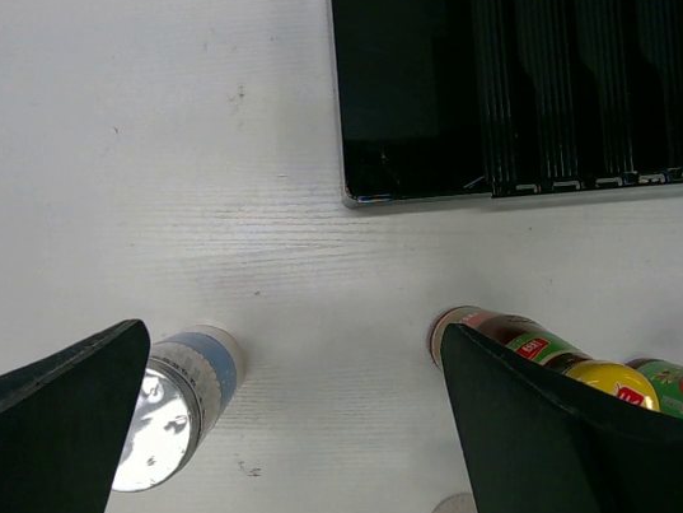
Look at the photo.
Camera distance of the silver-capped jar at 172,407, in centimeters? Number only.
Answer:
20.8
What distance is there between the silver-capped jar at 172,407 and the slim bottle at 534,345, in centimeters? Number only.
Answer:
16.1
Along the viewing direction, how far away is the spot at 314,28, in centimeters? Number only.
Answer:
36.6
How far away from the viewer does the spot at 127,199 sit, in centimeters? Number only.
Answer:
35.5
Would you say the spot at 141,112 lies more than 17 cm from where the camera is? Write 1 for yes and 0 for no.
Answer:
1
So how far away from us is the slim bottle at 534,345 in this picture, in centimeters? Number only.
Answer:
22.2
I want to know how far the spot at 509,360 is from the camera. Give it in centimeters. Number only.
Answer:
11.0
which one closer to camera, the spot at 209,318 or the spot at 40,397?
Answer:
spot at 40,397
